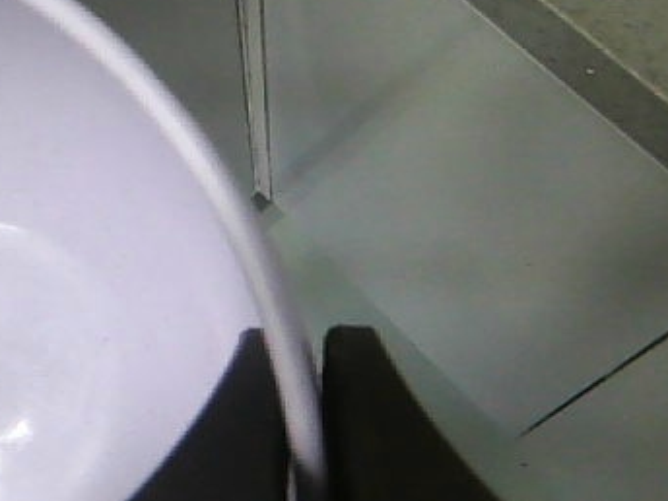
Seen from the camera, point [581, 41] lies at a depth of 45.6 cm.
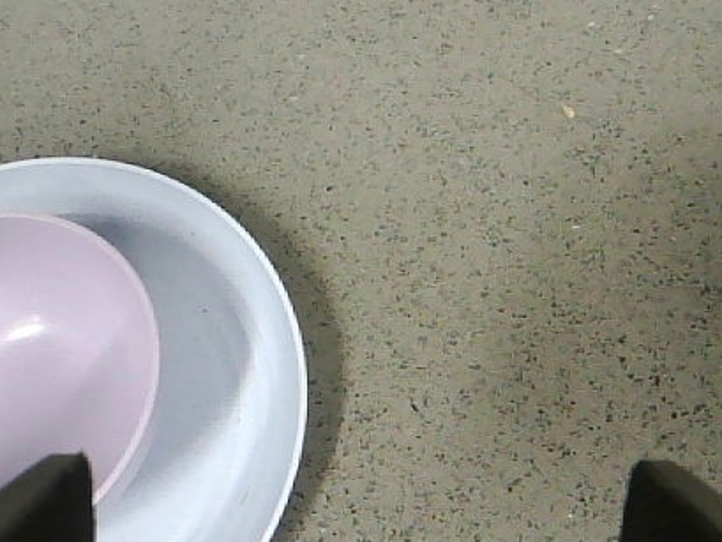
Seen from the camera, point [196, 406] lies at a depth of 34.9 cm.
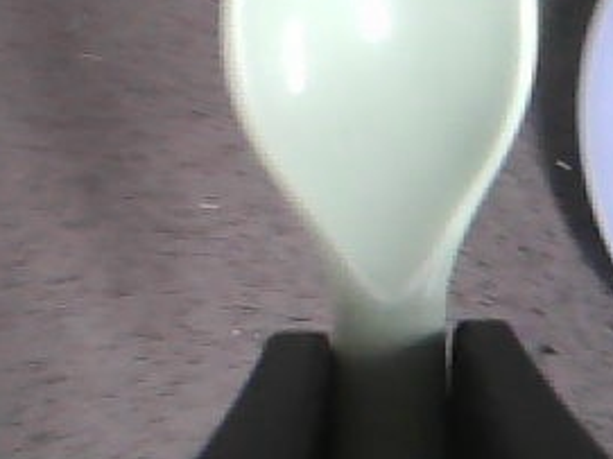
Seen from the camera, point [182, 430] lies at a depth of 36.2 cm.
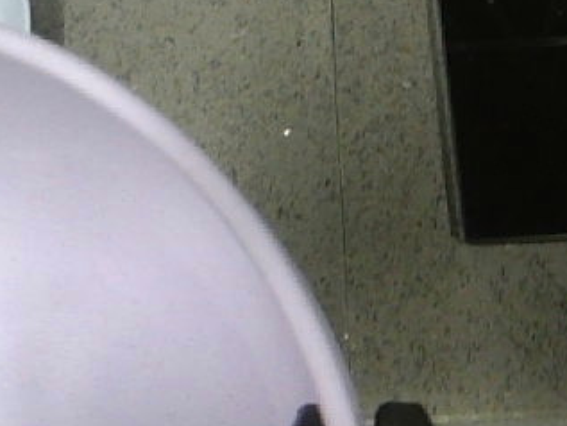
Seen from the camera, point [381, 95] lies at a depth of 46.9 cm.
